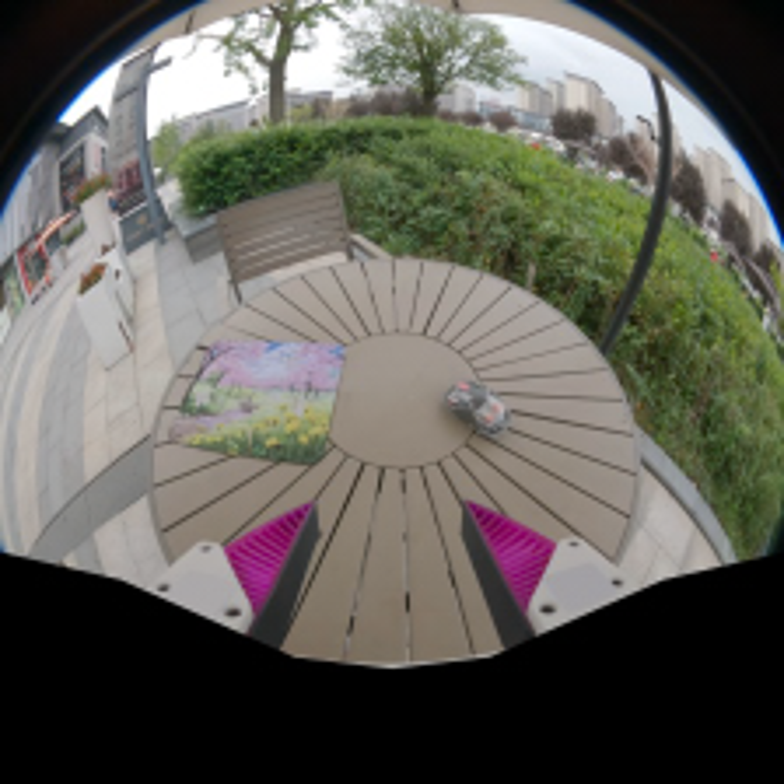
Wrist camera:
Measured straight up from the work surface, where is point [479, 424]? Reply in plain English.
Its height is 1.6 cm.

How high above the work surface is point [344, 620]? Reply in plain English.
Its height is 0.0 cm.

